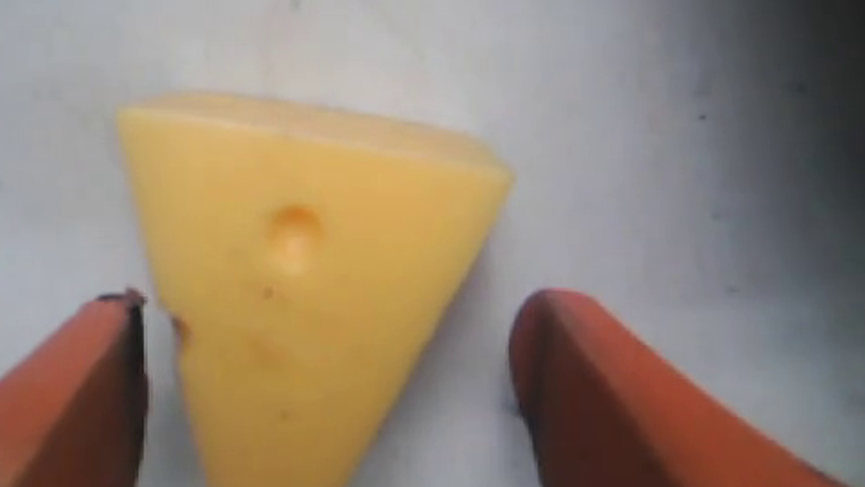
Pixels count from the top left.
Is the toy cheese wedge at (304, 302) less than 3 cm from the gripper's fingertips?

yes

